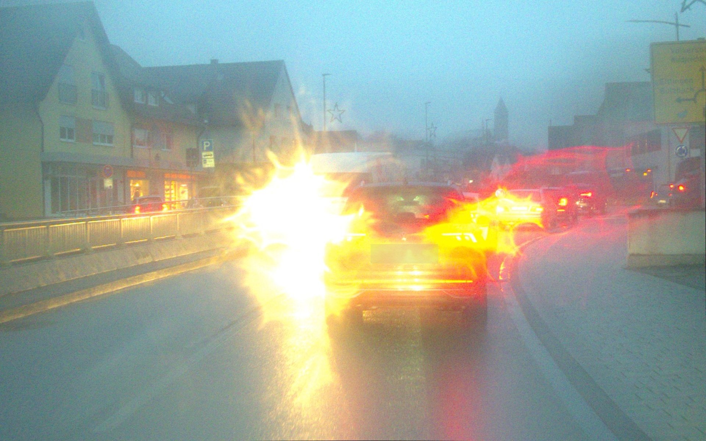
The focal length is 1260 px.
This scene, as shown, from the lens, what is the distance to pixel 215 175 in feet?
207

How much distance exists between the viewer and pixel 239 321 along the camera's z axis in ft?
49.7

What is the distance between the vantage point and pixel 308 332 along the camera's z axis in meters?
13.4

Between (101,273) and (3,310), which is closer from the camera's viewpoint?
(3,310)

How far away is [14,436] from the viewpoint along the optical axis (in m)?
8.10

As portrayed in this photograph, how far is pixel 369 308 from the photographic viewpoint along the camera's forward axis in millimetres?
13058

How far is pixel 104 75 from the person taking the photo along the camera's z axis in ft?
240

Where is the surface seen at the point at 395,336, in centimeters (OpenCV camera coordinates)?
(46, 124, 1306)

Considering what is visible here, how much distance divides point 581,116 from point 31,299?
34.1 feet

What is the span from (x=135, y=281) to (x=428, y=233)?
9.35 meters

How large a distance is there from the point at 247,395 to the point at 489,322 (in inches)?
158

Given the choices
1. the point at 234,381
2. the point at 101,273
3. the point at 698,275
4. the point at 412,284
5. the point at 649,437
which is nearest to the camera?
the point at 649,437

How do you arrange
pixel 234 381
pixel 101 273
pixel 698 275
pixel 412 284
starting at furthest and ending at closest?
pixel 101 273 → pixel 698 275 → pixel 412 284 → pixel 234 381

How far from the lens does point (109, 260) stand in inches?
890

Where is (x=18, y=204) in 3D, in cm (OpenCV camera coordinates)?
(-1773, -62, 6719)

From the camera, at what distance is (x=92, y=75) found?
234ft

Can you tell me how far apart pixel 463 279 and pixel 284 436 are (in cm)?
523

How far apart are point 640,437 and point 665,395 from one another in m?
1.49

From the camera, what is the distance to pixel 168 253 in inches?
1041

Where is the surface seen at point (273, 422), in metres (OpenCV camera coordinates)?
(-0.53, 1.41, 8.63)

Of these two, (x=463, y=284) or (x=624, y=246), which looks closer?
(x=463, y=284)

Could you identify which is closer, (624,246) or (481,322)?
(481,322)

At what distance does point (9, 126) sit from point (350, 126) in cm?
5727
